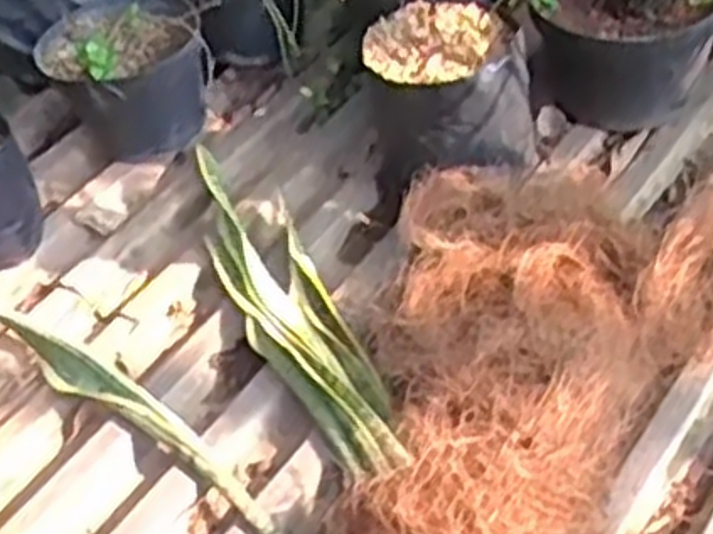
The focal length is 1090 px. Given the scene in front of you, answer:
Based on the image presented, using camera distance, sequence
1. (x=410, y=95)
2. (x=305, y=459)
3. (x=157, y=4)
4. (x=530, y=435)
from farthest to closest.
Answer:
(x=157, y=4) > (x=410, y=95) > (x=305, y=459) > (x=530, y=435)

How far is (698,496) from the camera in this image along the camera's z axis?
851 mm

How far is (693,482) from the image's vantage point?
87.1cm

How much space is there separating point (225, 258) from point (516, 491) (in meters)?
0.416

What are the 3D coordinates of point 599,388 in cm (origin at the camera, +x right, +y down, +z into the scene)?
(18.8, 9.4, 83.0)

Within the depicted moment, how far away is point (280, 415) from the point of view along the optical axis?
94.0cm

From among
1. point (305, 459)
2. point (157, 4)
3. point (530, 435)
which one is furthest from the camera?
point (157, 4)

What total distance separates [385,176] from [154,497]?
388 millimetres

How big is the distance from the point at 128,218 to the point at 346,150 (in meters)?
0.234

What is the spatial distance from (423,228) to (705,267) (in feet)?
0.795

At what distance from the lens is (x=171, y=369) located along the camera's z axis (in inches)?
40.17

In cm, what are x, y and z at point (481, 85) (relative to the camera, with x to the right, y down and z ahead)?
(11.6, -16.8, 101.5)

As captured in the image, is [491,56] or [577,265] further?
[491,56]

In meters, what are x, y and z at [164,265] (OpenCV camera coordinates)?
(-0.193, -0.001, 1.129)

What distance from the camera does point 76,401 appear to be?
3.221 feet

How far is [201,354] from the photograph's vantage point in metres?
1.016

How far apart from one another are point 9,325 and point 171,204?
201 mm

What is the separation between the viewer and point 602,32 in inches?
42.94

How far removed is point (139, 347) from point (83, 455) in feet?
0.453

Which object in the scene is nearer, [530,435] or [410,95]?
[530,435]

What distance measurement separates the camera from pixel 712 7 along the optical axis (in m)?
1.065

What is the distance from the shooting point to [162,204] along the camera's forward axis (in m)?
1.144

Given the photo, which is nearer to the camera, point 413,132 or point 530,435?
point 530,435
